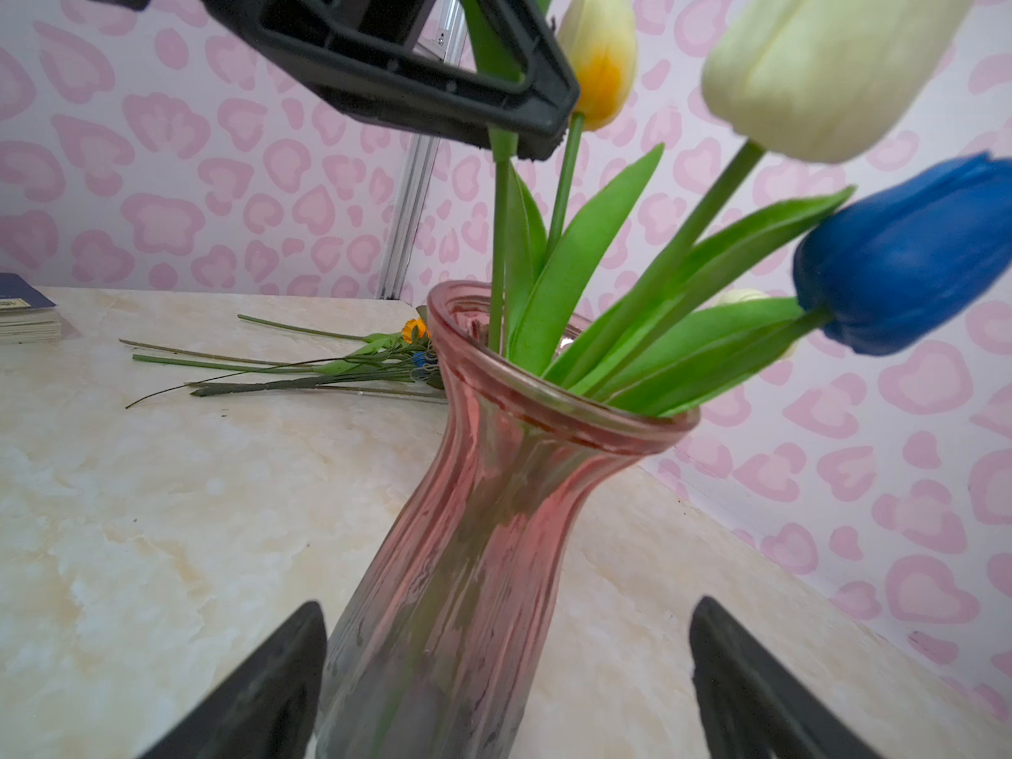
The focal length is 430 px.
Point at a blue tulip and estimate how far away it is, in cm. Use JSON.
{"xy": [911, 251], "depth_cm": 8.6}
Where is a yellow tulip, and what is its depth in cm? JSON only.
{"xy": [814, 69], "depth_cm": 6.6}
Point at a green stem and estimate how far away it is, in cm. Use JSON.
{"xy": [642, 296], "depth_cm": 11.6}
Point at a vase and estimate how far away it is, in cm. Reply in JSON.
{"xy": [435, 644], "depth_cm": 15.7}
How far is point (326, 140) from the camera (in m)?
0.677
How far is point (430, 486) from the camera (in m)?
0.162
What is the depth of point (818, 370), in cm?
49.7
